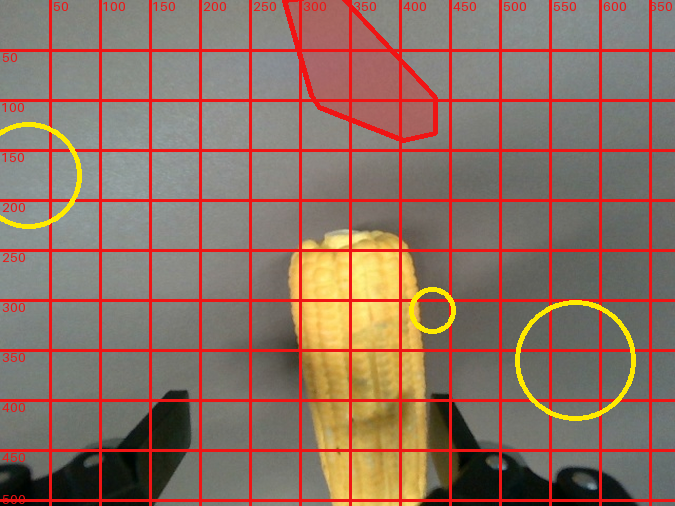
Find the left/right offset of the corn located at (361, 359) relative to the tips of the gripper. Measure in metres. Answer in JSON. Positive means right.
{"right_m": 0.018}
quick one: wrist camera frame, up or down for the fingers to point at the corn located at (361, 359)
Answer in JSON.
{"estimate": "up"}
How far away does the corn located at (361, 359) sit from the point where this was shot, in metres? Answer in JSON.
{"estimate_m": 0.149}
